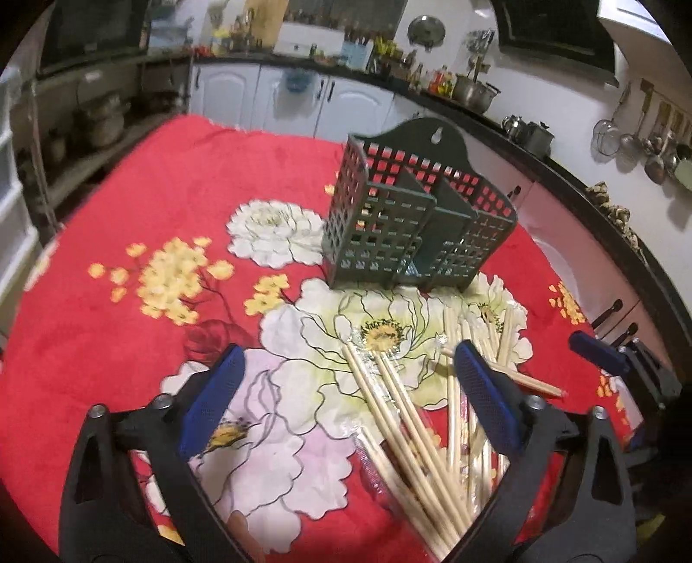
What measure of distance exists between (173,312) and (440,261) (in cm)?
25.4

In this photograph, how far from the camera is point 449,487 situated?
0.446 feet

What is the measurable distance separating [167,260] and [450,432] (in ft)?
0.94

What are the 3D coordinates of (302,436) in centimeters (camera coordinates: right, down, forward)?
(-2.7, 10.2, 14.6)

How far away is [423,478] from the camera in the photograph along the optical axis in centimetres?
14.0

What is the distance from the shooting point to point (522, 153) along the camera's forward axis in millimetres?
526

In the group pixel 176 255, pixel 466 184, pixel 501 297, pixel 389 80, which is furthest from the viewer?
pixel 389 80

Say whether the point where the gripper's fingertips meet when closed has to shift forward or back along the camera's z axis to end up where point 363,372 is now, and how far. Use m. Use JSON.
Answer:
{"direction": "forward", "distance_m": 0.062}

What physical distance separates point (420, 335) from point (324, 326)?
88 millimetres

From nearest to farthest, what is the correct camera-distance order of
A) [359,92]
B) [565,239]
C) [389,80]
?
1. [565,239]
2. [359,92]
3. [389,80]

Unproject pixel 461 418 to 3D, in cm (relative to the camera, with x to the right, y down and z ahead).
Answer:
(9.5, 11.7, 18.3)

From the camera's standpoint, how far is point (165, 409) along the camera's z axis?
0.06m

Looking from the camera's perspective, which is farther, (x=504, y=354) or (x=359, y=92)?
(x=359, y=92)

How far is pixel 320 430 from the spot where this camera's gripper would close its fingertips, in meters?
0.07

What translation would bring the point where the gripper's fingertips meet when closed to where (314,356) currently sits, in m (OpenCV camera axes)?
(-0.023, 0.024, 0.060)

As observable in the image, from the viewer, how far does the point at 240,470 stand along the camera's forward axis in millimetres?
119

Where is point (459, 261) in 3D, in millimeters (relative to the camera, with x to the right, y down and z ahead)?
(124, -15, 271)

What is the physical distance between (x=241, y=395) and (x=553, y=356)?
0.36 m

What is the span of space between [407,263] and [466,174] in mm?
132

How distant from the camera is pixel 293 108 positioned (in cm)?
136.8

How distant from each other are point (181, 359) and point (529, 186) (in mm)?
752

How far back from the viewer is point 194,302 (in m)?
0.20

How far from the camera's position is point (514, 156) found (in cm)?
55.8

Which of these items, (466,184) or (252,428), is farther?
(466,184)

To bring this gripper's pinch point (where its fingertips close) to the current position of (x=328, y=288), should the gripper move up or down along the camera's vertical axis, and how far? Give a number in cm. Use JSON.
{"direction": "up", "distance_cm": 2.4}

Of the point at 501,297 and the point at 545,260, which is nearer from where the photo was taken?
the point at 501,297

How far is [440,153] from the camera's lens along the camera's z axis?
0.25 m
